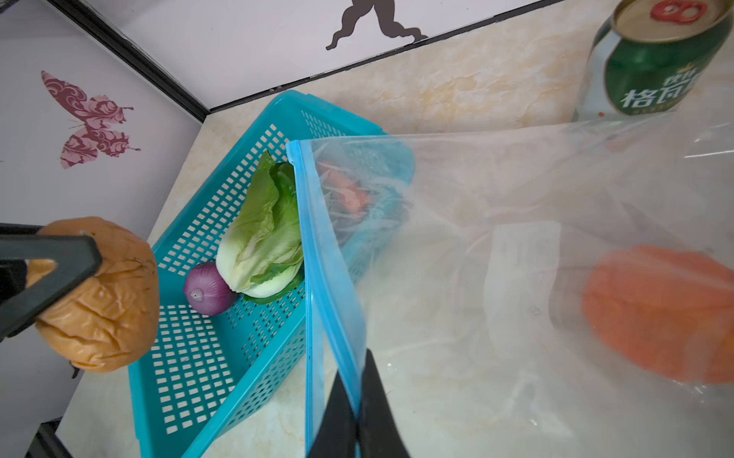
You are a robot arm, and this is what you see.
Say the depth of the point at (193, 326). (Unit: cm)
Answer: 35.5 centimeters
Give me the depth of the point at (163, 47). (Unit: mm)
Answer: 593 millimeters
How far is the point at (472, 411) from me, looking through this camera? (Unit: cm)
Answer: 20.7 centimeters
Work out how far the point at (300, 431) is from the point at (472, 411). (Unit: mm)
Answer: 183 millimeters
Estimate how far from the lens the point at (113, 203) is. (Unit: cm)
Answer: 59.2 centimeters
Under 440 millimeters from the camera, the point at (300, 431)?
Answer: Yes
